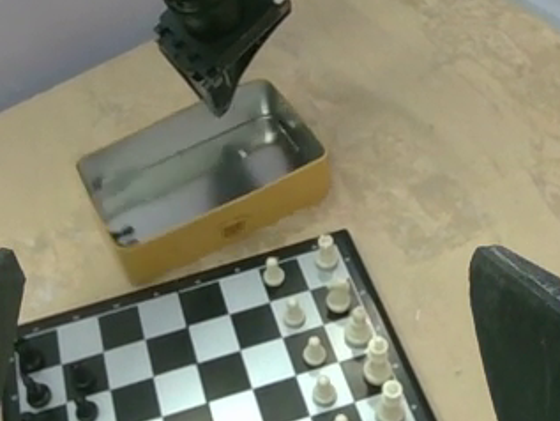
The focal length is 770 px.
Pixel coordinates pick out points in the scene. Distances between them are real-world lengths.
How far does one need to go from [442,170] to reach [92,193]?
0.994ft

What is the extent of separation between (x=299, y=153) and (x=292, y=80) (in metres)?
0.11

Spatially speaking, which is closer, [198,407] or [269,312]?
[198,407]

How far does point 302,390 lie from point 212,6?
10.98 inches

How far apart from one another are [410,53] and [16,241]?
415mm

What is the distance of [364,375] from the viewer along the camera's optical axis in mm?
532

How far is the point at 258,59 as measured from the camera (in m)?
0.78

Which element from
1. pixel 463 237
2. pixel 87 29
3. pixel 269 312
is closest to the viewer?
pixel 269 312

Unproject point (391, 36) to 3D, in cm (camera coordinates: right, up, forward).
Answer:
(11.2, 17.7, 78.1)

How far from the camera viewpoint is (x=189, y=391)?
0.54m

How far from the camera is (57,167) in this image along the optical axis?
0.70 meters

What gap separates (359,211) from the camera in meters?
0.65

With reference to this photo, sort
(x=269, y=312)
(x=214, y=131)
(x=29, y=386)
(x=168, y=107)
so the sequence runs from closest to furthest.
1. (x=29, y=386)
2. (x=269, y=312)
3. (x=214, y=131)
4. (x=168, y=107)

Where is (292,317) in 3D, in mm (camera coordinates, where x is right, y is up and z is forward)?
(8, -78, 565)

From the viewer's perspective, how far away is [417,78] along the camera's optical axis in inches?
29.14

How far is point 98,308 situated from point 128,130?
0.21 m

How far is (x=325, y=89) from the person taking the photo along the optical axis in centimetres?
74.0

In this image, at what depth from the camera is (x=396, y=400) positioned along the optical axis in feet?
1.61

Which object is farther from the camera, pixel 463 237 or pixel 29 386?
pixel 463 237

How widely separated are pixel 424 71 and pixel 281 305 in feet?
0.99

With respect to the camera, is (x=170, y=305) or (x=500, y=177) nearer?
(x=170, y=305)

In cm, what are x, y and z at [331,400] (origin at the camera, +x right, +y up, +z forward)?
(3.4, -12.8, 52.4)

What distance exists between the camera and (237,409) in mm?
526
